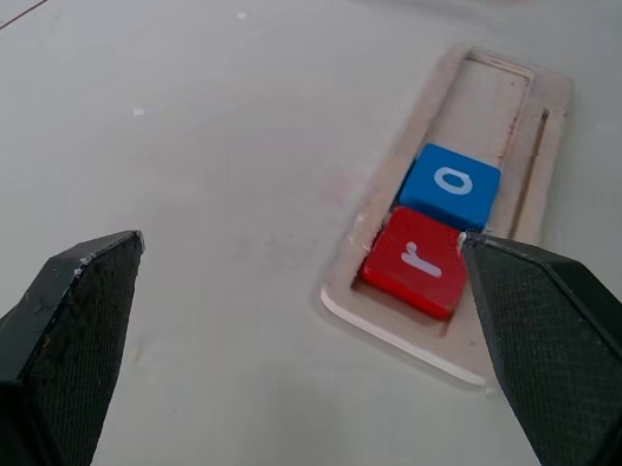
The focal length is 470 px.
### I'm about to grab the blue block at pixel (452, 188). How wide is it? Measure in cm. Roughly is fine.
roughly 3cm

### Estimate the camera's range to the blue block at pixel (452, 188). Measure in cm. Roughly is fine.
Its depth is about 18cm.

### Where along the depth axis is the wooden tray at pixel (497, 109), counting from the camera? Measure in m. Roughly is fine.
The camera is 0.22m from the wooden tray at pixel (497, 109).

